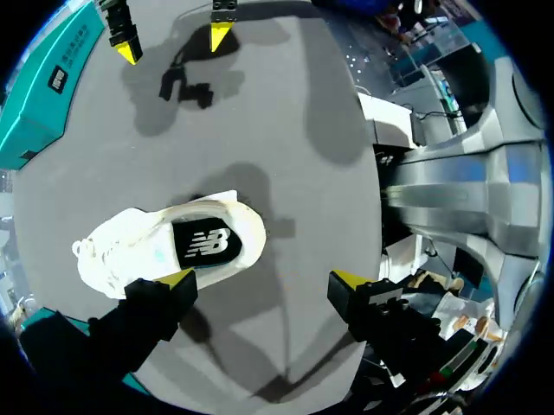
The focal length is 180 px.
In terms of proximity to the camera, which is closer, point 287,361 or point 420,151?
point 287,361

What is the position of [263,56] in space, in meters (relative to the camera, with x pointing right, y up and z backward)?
(-0.013, 0.272, -0.249)

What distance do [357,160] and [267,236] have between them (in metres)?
0.21

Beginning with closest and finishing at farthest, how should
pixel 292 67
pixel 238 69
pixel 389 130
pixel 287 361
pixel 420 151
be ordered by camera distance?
pixel 238 69, pixel 292 67, pixel 287 361, pixel 420 151, pixel 389 130

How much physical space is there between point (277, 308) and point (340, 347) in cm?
23.6

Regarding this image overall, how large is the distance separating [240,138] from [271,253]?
0.570ft

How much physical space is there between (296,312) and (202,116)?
0.35m

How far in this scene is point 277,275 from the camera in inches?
10.61

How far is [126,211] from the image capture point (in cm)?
20.4

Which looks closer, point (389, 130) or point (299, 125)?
point (299, 125)

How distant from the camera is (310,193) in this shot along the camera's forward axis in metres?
0.28

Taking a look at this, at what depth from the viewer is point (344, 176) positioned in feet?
0.96

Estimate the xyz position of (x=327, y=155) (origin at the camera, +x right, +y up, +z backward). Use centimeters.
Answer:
(9.3, 8.5, -28.3)

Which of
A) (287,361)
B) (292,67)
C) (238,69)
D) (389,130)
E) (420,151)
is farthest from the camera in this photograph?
(389,130)

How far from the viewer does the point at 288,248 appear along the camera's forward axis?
272 mm

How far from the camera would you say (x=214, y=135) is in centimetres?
23.8

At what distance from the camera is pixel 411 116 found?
639 mm

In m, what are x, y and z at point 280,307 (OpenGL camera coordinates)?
(0.017, -0.168, -0.274)

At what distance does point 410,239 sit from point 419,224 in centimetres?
20.7

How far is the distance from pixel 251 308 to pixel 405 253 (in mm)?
757

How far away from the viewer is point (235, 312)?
255 millimetres

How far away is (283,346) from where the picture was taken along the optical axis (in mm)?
280

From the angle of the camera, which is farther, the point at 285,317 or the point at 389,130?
the point at 389,130
